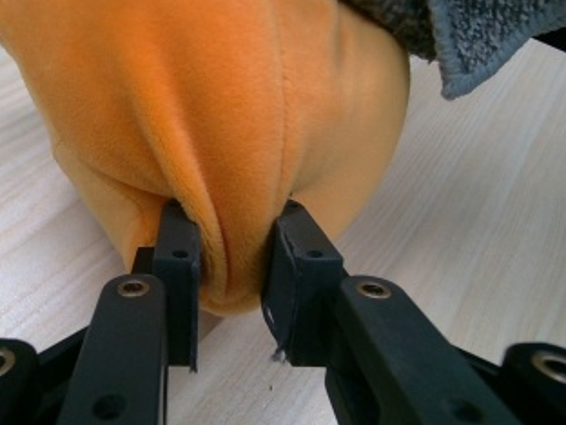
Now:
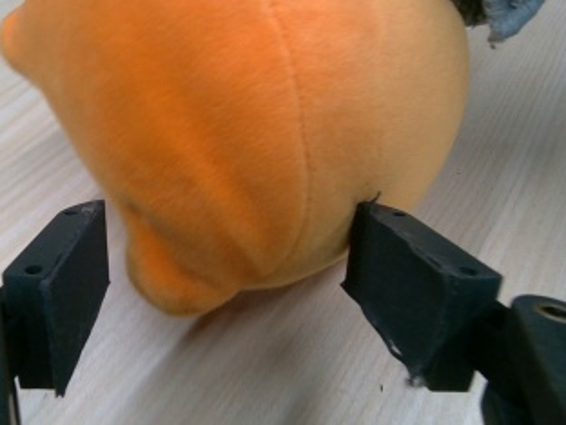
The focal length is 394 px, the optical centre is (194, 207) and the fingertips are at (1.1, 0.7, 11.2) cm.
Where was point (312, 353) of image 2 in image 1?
[220, 353]
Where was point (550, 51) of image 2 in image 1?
[463, 113]
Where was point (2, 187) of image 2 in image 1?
out of view
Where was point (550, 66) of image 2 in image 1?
[460, 126]
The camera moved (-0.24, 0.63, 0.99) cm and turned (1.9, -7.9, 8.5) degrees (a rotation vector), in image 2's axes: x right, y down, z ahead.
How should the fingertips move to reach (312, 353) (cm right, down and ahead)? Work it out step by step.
Same point in image 1: (220, 353)
Lens distortion: small, but there's too little parallax to triangulate reliably
Depth by eye ≈ 12.0 cm
Right of the camera = (x - centre x) * depth / focal length = (312 - 194) * 12.0 / 394 = 3.6 cm
Down from the camera = (y - centre y) * depth / focal length = (353 - 207) * 12.0 / 394 = 4.4 cm
Offset = (right, down, depth) - fingertips = (3.6, 4.4, 12.0) - (1.1, 0.7, 11.2) = (2.5, 3.7, 0.8) cm
If I closed now, would that point be between the fingertips? no
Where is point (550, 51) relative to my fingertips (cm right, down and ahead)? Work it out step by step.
Same point in image 1: (463, 113)
Lens distortion: small
Without the rotation = (463, 113) rotated by (-1.9, 7.9, -8.5) degrees = (529, 70)
Parallax in x = 529 - 550 = -21 px
Pixels from centre = 529 - 194 = 335 px
Depth = (focal length * move right - pixels from centre * move ahead) / parallax = (394 * (-0.24) - 335 * 0.99) / (-21) = (-94.56 - 331.65) / (-21) = -426.21 / (-21) = 20.3 cm
Right of the camera ≈ 18.5 cm
Down from the camera ≈ -8.1 cm
Offset = (right, down, depth) - fingertips = (18.5, -8.1, 20.3) - (1.1, 0.7, 11.2) = (17.4, -8.8, 9.1) cm
If I closed now, would that point be between the fingertips? no
